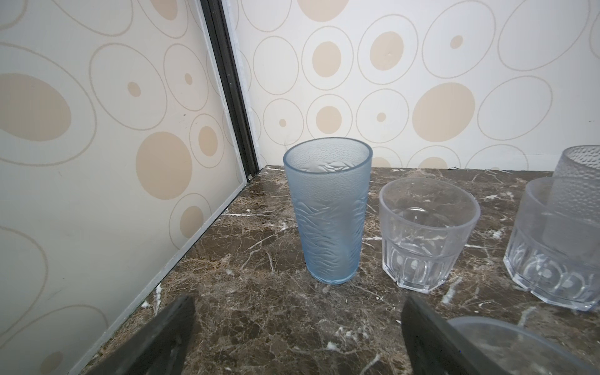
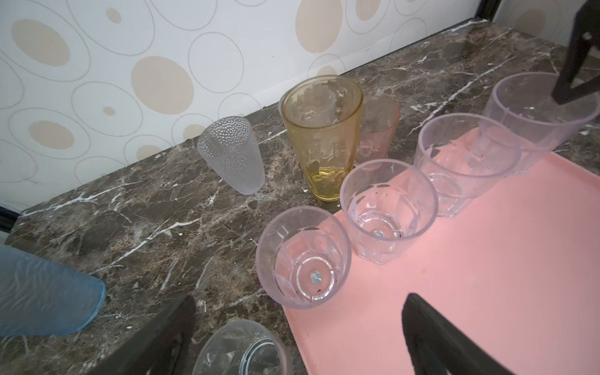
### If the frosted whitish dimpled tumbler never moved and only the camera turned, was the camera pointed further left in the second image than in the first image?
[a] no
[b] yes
[a] no

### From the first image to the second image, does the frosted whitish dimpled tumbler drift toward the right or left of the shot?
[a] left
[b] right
[a] left

